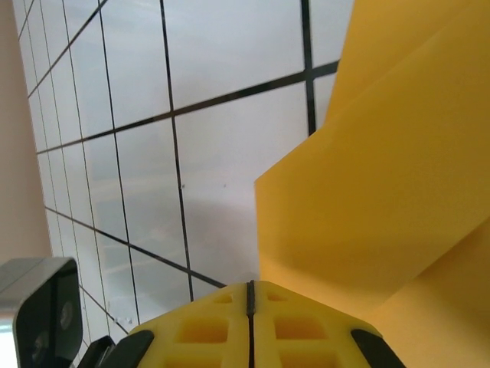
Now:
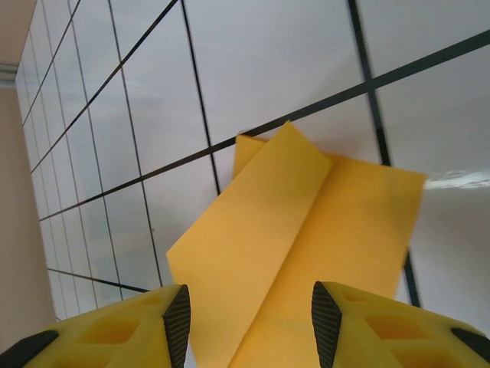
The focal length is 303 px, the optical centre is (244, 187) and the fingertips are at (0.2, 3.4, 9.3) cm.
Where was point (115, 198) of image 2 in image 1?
[129, 138]
